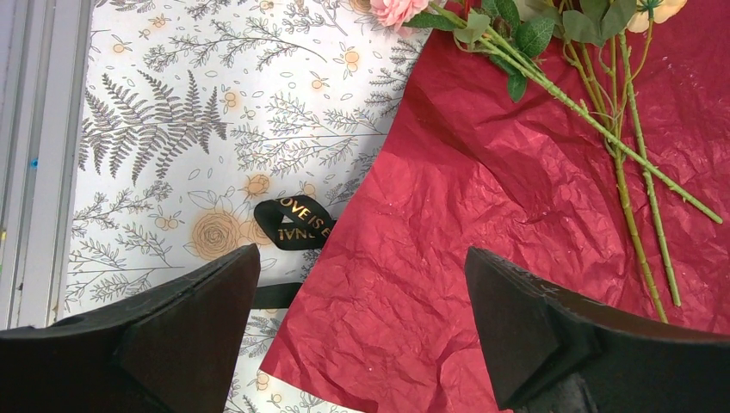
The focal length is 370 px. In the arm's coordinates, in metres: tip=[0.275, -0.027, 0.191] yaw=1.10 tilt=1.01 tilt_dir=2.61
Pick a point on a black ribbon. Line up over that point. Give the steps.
Black ribbon: at (302, 234)
Where the gripper would land: (344, 257)
Gap right in the image ≈ -0.034 m
Gap up in the image ≈ 0.019 m
Image right, in the arm's axes = (cos(yaw), sin(yaw)) = (cos(1.10), sin(1.10)) = (0.454, 0.891)
Image up, in the arm's axes = (-sin(yaw), cos(yaw)) = (-0.891, 0.454)
Move = gap right × image right + gap up × image up = -0.034 × (0.454, 0.891) + 0.019 × (-0.891, 0.454) = (-0.032, -0.022) m
Target = tip + move = (0.275, -0.027) + (-0.032, -0.022) = (0.243, -0.049) m
Distance to move = √((-0.032)² + (-0.022)²) = 0.039 m
Lined up before moving (within 0.02 m)? 0.039 ≥ 0.02, so no
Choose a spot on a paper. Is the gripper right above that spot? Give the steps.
Paper: at (490, 178)
Where the gripper would land: (344, 257)
Gap right in the image ≈ 0.128 m
Gap up in the image ≈ 0.070 m
Image right, in the arm's axes = (cos(yaw), sin(yaw)) = (cos(1.10), sin(1.10)) = (0.454, 0.891)
Image up, in the arm's axes = (-sin(yaw), cos(yaw)) = (-0.891, 0.454)
Move = gap right × image right + gap up × image up = 0.128 × (0.454, 0.891) + 0.070 × (-0.891, 0.454) = (-0.004, 0.146) m
Target = tip + move = (0.275, -0.027) + (-0.004, 0.146) = (0.271, 0.119) m
Distance to move = √((-0.004)² + 0.146²) = 0.146 m
Lined up (within 0.02 m)? 0.146 ≥ 0.02, so no
